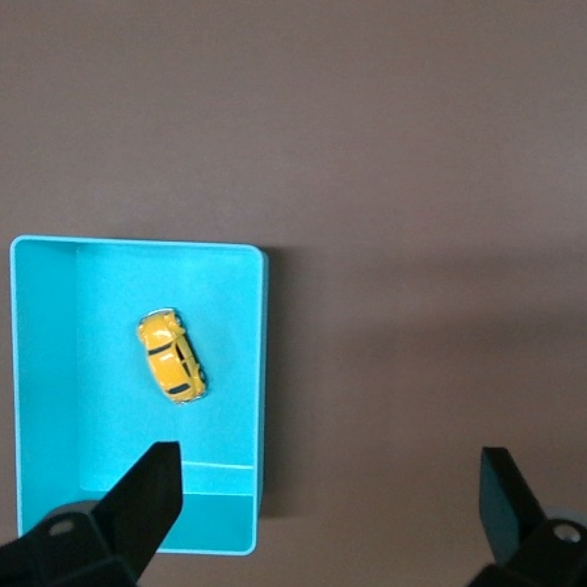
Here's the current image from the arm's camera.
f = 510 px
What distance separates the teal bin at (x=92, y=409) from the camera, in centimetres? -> about 60.2 centimetres
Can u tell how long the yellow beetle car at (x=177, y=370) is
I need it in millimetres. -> about 110 millimetres
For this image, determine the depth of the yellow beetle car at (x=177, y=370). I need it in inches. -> about 22.2 inches
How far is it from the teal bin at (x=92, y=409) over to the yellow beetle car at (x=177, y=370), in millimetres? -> about 134 millimetres
